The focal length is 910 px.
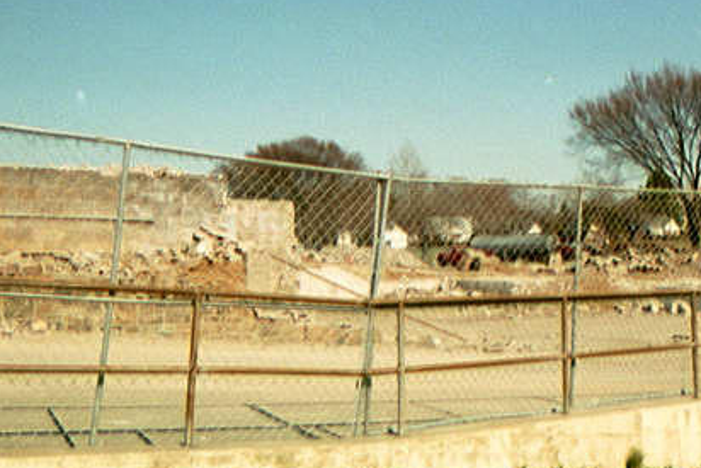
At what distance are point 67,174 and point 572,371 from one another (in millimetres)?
10334

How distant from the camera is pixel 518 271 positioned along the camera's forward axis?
9.92 m

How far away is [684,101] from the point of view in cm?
4216

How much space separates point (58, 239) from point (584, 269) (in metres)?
10.2

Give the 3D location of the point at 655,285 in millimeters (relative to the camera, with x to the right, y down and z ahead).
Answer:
(3795, 632, 11581)

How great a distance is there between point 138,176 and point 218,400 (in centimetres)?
922

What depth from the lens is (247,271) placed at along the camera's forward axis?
1677 centimetres

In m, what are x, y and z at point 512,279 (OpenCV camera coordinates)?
(1.80, 0.51, 10.23)

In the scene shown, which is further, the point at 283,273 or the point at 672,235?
the point at 283,273

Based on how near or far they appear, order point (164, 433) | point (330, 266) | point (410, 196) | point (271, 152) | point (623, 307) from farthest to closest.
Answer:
point (271, 152) → point (623, 307) → point (330, 266) → point (410, 196) → point (164, 433)

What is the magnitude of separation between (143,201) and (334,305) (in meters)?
10.9

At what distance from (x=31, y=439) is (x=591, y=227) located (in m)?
5.78

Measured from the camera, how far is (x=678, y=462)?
8.56 m

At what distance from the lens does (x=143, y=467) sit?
19.1 feet

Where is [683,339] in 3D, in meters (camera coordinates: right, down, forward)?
(5.87, 1.86, 16.51)

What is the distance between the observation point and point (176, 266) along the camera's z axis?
1825 centimetres

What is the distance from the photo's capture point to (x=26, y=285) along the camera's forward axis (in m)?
5.15

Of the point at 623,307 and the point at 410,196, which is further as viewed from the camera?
the point at 623,307

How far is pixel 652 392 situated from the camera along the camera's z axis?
9.70m

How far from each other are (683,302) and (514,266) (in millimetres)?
12667

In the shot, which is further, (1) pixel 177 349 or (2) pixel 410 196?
(1) pixel 177 349

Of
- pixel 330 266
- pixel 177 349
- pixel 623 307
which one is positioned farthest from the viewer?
pixel 623 307

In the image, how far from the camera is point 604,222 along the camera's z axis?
31.9 ft
